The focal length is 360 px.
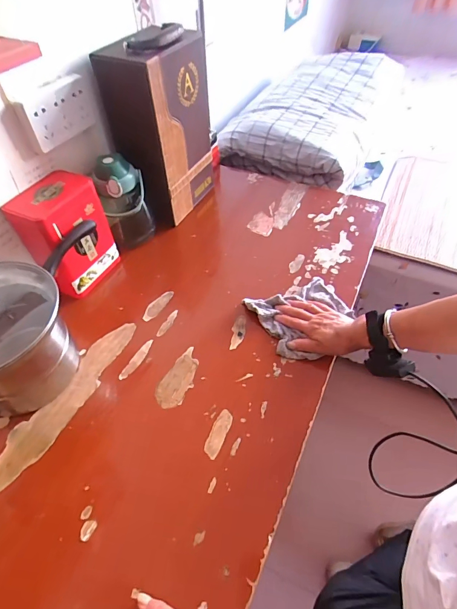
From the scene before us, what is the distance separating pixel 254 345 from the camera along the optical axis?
64.1 cm

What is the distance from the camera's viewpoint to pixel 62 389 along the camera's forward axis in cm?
59.4

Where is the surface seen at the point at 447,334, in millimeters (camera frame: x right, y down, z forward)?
(265, 36, 433)

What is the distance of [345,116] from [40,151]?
84.7 cm

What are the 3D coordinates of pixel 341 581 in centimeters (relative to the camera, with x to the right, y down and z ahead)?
(21.9, 53.7, 69.1)

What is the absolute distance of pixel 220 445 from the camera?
1.745 ft

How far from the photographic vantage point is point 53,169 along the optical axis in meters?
0.660

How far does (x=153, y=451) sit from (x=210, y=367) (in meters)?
0.164

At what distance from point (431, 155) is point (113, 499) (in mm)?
1466

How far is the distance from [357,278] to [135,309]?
1.491ft

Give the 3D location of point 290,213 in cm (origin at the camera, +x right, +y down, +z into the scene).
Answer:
(15.2, -22.3, 87.5)

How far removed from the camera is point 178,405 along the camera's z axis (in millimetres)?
576

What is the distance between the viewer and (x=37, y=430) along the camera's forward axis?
0.556m

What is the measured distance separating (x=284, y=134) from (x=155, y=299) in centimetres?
59.8

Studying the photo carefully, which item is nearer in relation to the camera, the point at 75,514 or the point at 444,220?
the point at 75,514

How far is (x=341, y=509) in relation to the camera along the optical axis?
1.207 m

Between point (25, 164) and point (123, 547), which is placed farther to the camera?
point (25, 164)

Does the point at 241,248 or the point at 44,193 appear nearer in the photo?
the point at 44,193

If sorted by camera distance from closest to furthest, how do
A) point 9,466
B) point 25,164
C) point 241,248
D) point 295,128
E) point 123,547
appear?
point 123,547
point 9,466
point 25,164
point 241,248
point 295,128

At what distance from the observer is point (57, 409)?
576mm

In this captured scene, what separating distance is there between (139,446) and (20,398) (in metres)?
0.200

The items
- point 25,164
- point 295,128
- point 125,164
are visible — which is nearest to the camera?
point 25,164

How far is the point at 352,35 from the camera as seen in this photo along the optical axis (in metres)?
1.669
